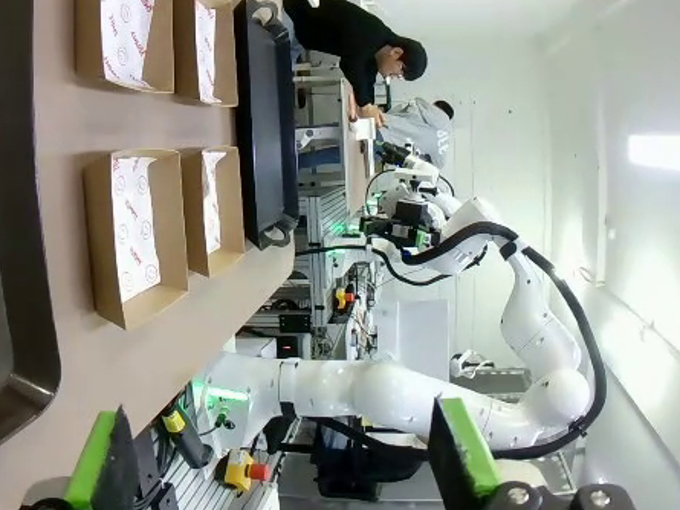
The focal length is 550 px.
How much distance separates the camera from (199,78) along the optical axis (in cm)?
62.6

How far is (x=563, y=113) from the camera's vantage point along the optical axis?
4373mm

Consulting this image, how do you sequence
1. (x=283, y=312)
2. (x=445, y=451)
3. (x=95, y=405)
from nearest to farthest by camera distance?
(x=445, y=451)
(x=95, y=405)
(x=283, y=312)

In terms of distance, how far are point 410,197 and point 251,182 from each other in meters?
0.361

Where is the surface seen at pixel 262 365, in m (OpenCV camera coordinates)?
(-0.146, 0.212, 1.033)

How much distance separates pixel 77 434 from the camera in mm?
383

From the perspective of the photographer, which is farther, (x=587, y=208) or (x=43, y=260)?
(x=587, y=208)

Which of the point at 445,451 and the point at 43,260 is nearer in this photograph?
the point at 445,451

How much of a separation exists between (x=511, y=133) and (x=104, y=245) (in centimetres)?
470.4

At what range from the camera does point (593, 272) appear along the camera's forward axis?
13.634ft

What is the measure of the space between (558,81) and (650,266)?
1947 millimetres

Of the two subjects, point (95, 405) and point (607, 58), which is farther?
point (607, 58)

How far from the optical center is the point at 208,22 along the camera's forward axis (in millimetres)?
659

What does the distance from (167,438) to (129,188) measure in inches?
20.55

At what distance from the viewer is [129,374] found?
1.545ft

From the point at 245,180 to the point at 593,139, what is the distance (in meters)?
4.202

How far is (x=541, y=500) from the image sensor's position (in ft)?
0.306

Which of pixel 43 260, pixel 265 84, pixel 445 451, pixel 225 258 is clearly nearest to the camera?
pixel 445 451

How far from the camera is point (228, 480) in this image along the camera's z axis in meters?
1.074

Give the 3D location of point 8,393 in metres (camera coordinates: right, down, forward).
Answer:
(-0.210, 0.091, 0.301)

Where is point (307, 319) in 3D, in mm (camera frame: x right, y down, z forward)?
(-145, 299, 2532)

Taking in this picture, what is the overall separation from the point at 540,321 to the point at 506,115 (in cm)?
408.8

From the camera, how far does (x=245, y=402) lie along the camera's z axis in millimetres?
992
